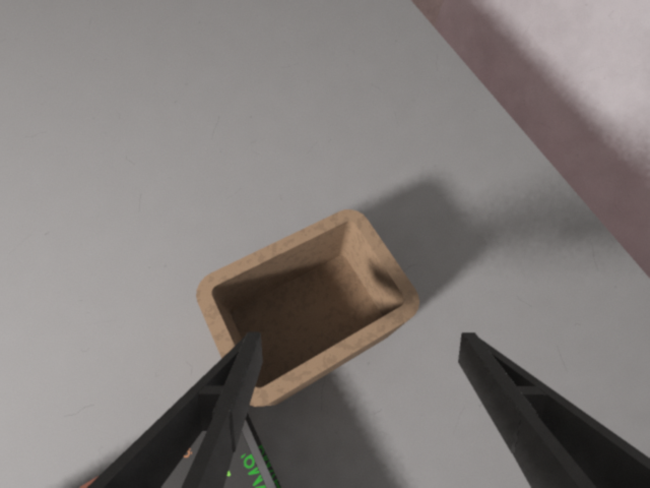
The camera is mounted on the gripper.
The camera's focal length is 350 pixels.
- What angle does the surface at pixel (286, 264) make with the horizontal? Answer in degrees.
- 90°
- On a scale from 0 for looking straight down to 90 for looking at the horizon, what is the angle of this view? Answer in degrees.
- 25°
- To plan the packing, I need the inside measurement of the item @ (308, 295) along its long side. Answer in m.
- 0.070 m
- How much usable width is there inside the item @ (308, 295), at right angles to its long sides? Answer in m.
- 0.045 m
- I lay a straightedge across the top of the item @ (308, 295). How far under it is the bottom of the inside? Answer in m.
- 0.042 m
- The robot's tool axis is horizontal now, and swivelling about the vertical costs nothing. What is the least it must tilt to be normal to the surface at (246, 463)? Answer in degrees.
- 90°
